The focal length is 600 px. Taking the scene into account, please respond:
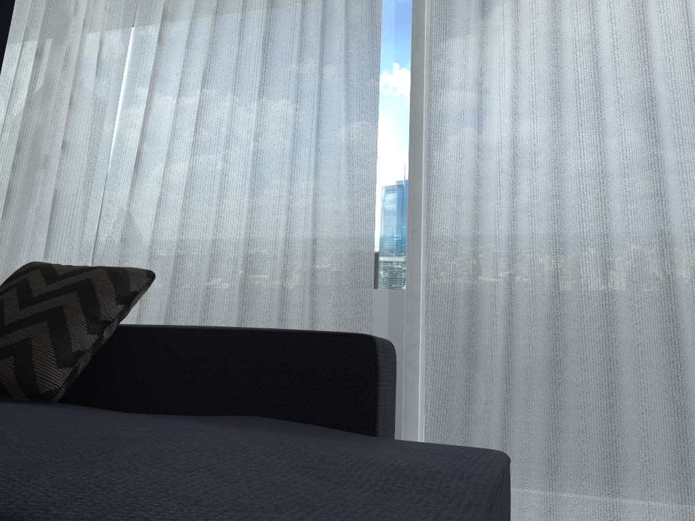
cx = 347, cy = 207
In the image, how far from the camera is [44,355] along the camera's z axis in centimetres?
123

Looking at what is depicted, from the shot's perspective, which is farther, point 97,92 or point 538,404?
point 97,92

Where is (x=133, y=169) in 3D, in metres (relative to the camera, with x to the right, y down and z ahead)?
(-0.86, -0.15, 2.40)

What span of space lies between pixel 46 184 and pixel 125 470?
2185 millimetres

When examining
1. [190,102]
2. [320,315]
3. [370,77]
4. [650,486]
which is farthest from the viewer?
[190,102]

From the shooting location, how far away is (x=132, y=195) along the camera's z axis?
226cm

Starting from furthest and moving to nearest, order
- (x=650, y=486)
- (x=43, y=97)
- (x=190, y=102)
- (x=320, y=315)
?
(x=43, y=97) → (x=190, y=102) → (x=320, y=315) → (x=650, y=486)

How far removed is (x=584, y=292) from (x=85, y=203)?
186cm

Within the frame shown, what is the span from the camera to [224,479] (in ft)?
1.90

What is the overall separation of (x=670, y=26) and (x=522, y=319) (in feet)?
3.39

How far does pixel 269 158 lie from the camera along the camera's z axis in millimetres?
2185

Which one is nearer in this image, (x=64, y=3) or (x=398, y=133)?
(x=398, y=133)

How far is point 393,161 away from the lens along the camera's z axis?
2163 millimetres

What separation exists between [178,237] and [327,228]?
1.84 ft

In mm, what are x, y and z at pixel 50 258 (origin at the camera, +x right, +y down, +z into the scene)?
(-1147, 197, 2316)

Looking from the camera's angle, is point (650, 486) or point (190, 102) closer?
point (650, 486)

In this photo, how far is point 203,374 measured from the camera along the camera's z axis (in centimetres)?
132

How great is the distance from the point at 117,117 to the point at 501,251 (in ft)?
5.33

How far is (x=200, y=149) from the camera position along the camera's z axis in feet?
7.41

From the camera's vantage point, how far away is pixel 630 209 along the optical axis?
69.6 inches

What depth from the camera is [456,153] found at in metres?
1.97

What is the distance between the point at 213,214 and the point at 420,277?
0.79 meters

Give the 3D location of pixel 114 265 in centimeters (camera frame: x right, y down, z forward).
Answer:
(-89, 22, 229)
